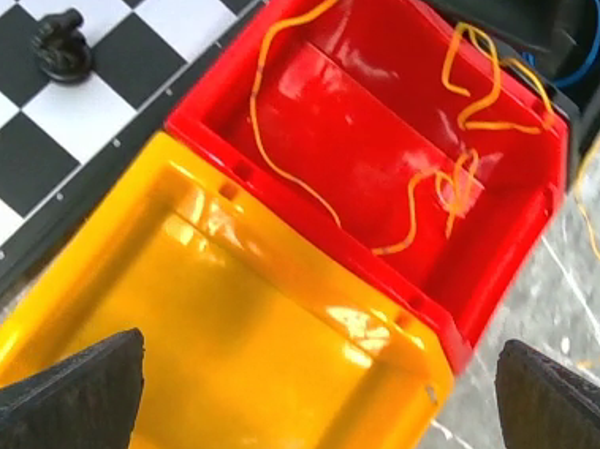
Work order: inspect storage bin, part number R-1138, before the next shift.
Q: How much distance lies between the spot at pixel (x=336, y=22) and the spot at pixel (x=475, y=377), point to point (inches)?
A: Roughly 8.1 inches.
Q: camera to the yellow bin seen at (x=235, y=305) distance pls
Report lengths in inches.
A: Roughly 12.4 inches.
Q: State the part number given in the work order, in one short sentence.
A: The part number is R-1138.
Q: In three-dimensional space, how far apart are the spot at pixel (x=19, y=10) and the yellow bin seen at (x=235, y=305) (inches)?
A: Roughly 6.6 inches.
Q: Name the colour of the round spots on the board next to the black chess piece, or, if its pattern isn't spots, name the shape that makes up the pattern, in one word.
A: Squares
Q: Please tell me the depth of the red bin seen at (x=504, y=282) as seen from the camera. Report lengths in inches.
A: Roughly 12.1 inches.
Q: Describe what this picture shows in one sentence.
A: A yellow bin and a red bin with orange strings in it sit side by side near a black-and-white checkered board with a dark piece on it, with two dark gripper fingers at the bottom edge.
